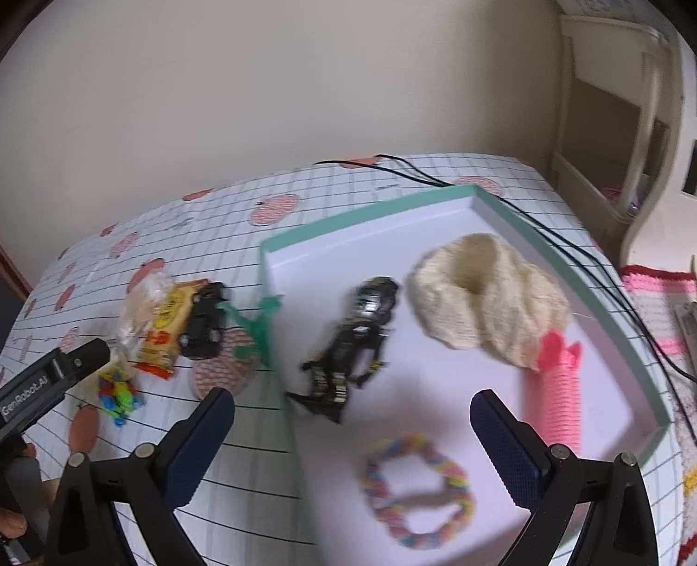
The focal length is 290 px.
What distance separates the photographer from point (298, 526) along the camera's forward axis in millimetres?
118

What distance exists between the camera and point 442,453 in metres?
0.137

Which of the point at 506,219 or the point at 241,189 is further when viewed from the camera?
the point at 241,189

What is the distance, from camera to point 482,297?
16.2 centimetres

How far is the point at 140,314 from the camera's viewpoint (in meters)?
0.229

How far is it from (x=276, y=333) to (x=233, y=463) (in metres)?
0.104

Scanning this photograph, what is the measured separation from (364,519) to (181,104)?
59.4cm

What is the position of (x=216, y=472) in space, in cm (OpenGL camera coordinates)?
(-9.0, -12.5, -14.5)

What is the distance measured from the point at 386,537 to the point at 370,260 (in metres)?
0.214

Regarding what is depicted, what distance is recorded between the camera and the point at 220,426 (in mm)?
85

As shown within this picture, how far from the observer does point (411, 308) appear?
0.211m

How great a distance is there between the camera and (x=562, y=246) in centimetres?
23.6

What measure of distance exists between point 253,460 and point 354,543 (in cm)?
8.3

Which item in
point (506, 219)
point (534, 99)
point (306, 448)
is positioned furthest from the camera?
point (534, 99)

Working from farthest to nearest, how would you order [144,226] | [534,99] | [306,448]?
[144,226]
[534,99]
[306,448]

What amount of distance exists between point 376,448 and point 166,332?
18.9cm

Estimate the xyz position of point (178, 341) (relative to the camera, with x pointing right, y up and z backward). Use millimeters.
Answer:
(-136, -44, -196)

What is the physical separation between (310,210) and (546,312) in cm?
27.4

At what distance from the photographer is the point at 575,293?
0.176 m

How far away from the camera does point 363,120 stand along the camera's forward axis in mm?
407

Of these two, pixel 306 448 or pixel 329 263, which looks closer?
pixel 306 448

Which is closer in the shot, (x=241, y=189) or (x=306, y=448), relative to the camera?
(x=306, y=448)

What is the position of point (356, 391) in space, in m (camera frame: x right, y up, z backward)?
(0.005, -0.069, -0.174)
